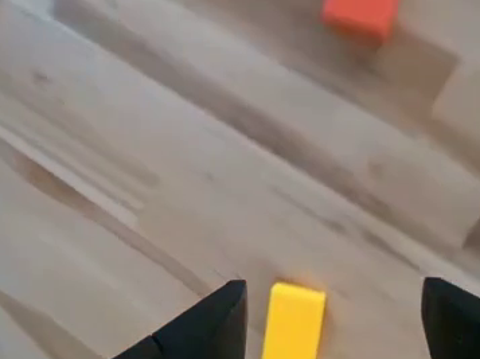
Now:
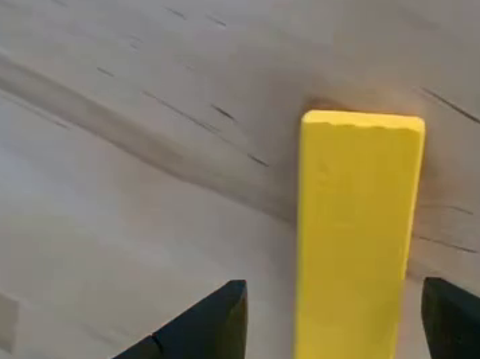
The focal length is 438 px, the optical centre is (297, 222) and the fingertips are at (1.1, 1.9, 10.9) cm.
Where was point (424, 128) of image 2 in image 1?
[325, 299]
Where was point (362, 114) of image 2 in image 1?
[298, 289]
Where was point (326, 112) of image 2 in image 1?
[281, 285]
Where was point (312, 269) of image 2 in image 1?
[268, 358]
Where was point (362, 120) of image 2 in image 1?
[296, 292]
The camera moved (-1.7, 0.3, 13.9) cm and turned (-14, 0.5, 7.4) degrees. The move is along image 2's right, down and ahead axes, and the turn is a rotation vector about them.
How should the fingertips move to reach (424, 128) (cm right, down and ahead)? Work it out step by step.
Match in image 1: (325, 299)
Lens distortion: small
Corrected for the turn = (325, 299) rotated by (14, -0.5, -7.4) degrees = (324, 187)
Parallax in x = 324 - 424 = -100 px
Pixels from centre = 324 - 297 = 27 px
Depth = (focal length * move right - pixels from centre * move ahead) / parallax = (438 * (-1.7) - 27 * 13.9) / (-100) = (-744.6 - 375.3) / (-100) = -1119.9 / (-100) = 11.2 cm
Right of the camera = (x - centre x) * depth / focal length = (424 - 297) * 11.2 / 438 = 3.2 cm
Down from the camera = (y - centre y) * depth / focal length = (128 - 222) * 11.2 / 438 = -2.4 cm
Offset = (right, down, depth) - fingertips = (3.2, -2.4, 11.2) - (1.1, 1.9, 10.9) = (2.1, -4.3, 0.3) cm
Would closing now pinch that exact spot? no
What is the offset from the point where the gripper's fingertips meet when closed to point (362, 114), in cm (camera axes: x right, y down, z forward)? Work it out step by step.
Match in image 1: (298, 289)
Lens distortion: small
Corrected for the turn = (298, 289) rotated by (14, -0.5, -7.4) degrees = (296, 181)
Parallax in y = 181 - 114 = 67 px
Pixels from centre = 181 - 222 = -41 px
Depth = (focal length * move down - pixels from centre * move ahead) / parallax = (438 * 0.3 - (-41) * 13.9) / 67 = (131.4 - (-569.9)) / 67 = 701.3 / 67 = 10.5 cm
Right of the camera = (x - centre x) * depth / focal length = (362 - 297) * 10.5 / 438 = 1.6 cm
Down from the camera = (y - centre y) * depth / focal length = (114 - 222) * 10.5 / 438 = -2.6 cm
Offset = (right, down, depth) - fingertips = (1.6, -2.6, 10.5) - (1.1, 1.9, 10.9) = (0.5, -4.5, -0.4) cm
Would closing now pinch that exact spot? no
